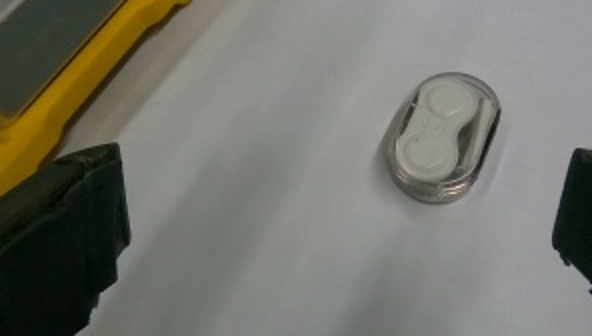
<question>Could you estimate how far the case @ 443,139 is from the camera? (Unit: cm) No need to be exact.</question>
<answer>19</answer>
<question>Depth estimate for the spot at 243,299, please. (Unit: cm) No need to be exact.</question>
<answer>19</answer>
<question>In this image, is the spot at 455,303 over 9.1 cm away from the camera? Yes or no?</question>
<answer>yes</answer>
